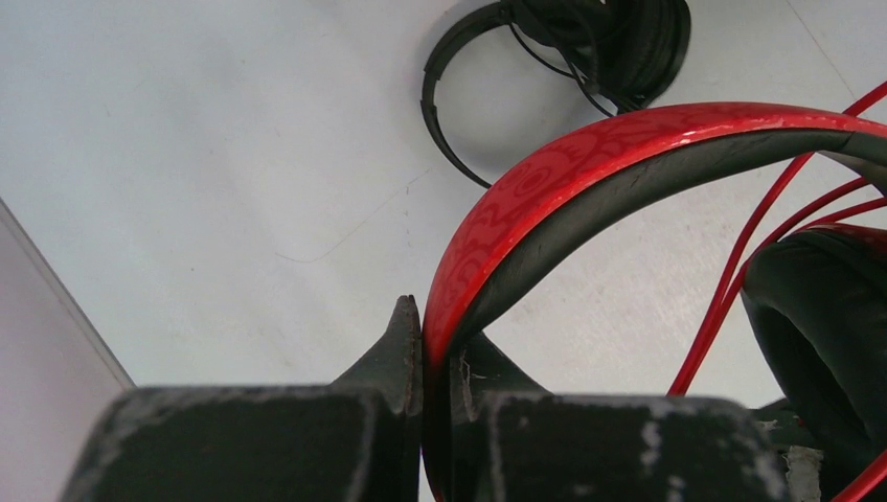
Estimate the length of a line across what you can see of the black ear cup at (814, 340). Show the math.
True span ≈ 6.1 cm
Opposite edges: (814, 230), (814, 434)
Span in pixels = 434 - 230 = 204 px
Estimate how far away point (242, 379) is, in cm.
44.9
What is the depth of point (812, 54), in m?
0.31
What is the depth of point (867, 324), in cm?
11.0
